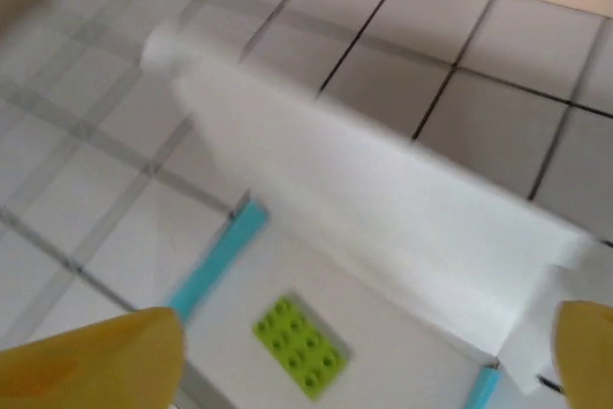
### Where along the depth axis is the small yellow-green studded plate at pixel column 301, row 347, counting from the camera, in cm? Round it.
About 30 centimeters

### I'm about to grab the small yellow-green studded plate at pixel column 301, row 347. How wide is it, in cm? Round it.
About 3 centimeters

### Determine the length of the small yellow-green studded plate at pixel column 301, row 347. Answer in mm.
About 63 millimeters

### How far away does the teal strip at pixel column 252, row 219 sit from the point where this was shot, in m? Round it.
About 0.35 meters

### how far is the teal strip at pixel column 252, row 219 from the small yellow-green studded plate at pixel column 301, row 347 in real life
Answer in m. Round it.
About 0.10 meters

